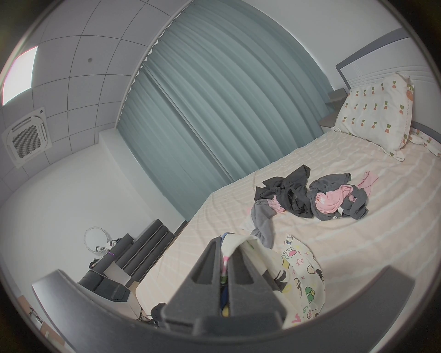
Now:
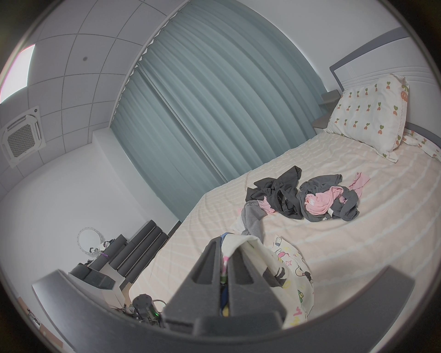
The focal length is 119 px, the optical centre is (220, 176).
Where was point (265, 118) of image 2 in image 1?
[272, 117]
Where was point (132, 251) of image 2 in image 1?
[138, 250]
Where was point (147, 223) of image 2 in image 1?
[154, 222]
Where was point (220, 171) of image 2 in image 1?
[227, 170]
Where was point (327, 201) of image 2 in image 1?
[337, 200]
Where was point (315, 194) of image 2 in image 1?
[325, 192]
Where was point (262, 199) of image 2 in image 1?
[271, 198]
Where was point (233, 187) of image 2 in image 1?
[240, 186]
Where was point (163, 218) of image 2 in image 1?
[170, 218]
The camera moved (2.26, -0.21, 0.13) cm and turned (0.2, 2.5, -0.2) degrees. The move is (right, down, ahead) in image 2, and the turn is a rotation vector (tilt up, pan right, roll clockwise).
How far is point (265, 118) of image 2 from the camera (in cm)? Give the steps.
Same point in image 1: (272, 117)
Lens distortion: too large to triangulate
Estimated depth ≈ 120.5 cm
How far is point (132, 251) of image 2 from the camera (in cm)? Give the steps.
Same point in image 1: (138, 250)
Lens distortion: too large to triangulate
Estimated depth ≈ 158.0 cm
